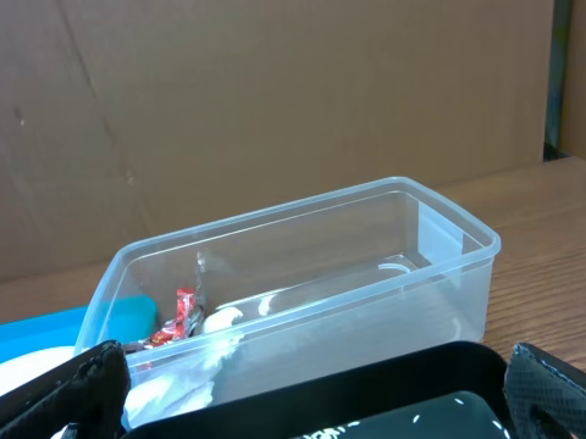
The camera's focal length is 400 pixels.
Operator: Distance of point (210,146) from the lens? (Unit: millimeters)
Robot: 578mm
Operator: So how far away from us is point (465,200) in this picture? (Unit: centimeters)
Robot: 57.8cm
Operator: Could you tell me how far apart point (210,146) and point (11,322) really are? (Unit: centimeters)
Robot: 34.0cm
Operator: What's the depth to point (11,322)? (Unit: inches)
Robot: 20.4in
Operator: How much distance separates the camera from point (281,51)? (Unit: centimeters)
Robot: 53.7cm
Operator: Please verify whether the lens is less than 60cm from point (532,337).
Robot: yes
